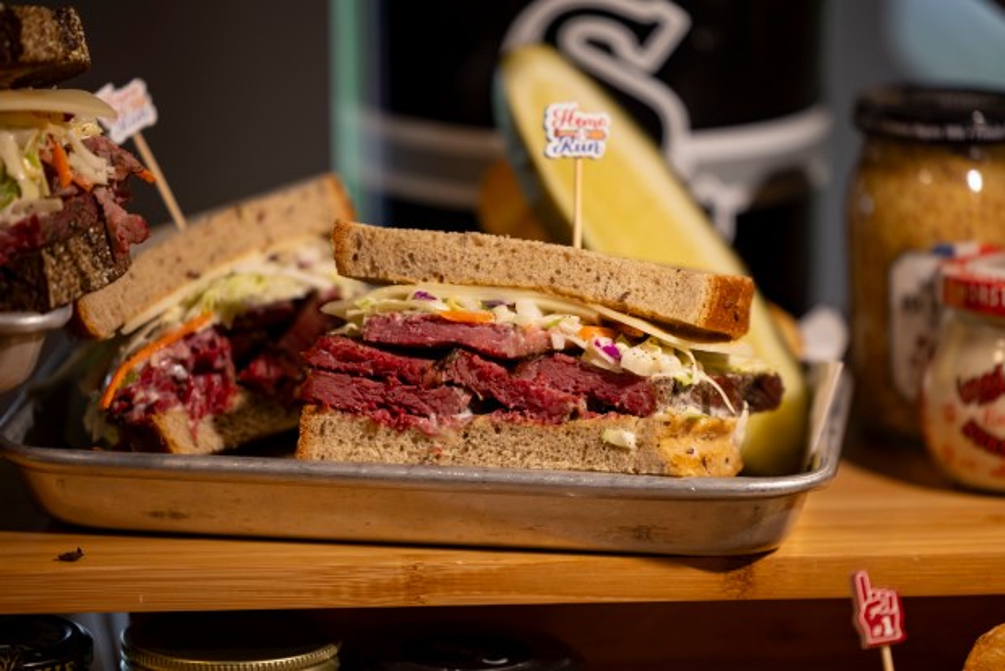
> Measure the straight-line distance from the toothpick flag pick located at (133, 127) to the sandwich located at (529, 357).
Close to 139 mm.
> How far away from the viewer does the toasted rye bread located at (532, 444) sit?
It's 589 mm away.
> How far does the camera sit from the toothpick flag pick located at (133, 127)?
648 mm.
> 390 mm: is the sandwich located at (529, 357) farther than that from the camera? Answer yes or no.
yes
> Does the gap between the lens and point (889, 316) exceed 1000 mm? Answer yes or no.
no
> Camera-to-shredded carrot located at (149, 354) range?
Roughly 627 mm.
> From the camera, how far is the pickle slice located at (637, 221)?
Approximately 696 mm.
